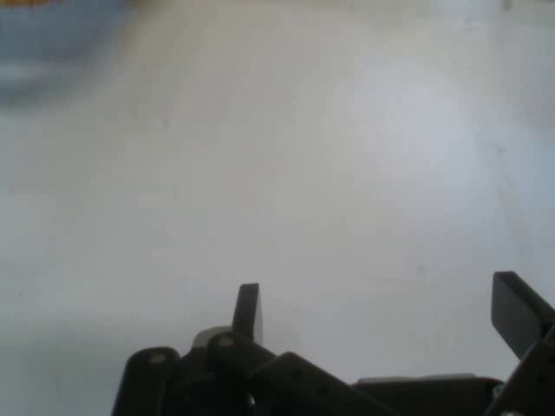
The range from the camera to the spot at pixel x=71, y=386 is 0.324 m.
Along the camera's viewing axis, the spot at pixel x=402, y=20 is 0.361 m out.
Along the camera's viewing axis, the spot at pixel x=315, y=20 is 0.355 m out.
